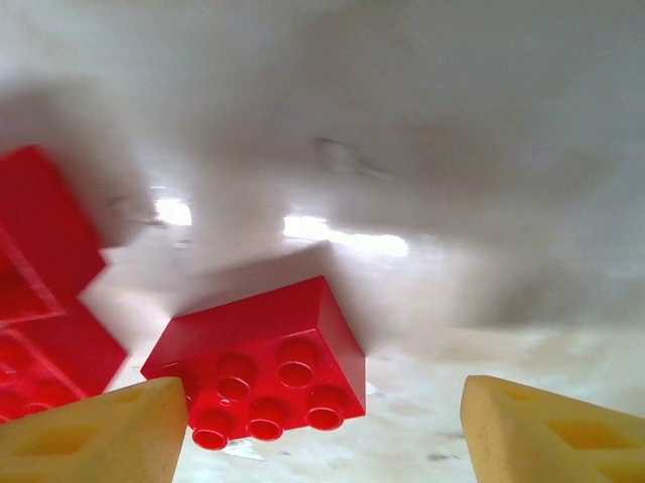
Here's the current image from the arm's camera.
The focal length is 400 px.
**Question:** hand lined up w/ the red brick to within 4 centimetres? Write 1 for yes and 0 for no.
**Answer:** 1

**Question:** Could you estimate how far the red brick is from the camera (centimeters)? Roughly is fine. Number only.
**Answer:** 9

